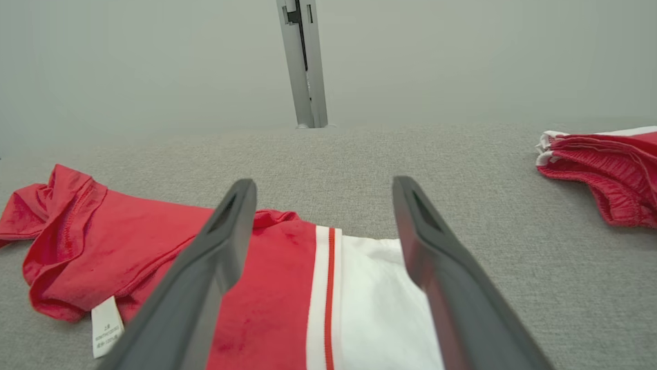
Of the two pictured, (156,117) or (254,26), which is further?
(156,117)

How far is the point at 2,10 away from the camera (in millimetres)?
732

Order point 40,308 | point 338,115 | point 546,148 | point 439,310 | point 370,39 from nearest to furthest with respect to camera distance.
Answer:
point 439,310
point 40,308
point 546,148
point 370,39
point 338,115

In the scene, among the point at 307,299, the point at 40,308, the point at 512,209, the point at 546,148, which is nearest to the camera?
the point at 307,299

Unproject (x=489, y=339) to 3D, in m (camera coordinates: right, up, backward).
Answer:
(0.029, -0.027, -0.064)

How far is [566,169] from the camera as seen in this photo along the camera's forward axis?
12.25 inches

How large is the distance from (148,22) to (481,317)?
882 mm

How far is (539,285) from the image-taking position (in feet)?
0.757

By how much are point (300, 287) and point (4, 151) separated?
1.269 meters

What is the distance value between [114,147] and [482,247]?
0.500m

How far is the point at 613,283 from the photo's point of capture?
0.227 m

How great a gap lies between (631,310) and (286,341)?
0.675 feet

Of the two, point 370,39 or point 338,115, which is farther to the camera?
point 338,115

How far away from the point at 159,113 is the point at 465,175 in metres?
0.790

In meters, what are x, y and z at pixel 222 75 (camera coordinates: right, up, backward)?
(-0.251, 0.260, -0.778)

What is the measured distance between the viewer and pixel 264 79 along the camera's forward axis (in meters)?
0.774

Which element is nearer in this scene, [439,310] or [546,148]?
[439,310]

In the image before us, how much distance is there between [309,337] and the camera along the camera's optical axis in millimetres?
178

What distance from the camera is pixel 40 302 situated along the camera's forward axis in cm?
22.1

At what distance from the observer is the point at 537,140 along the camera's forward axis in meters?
0.390

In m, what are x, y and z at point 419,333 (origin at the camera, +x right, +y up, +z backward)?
(0.048, -0.078, -0.189)

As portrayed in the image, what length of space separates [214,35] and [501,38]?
0.600 meters

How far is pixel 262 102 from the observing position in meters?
0.807
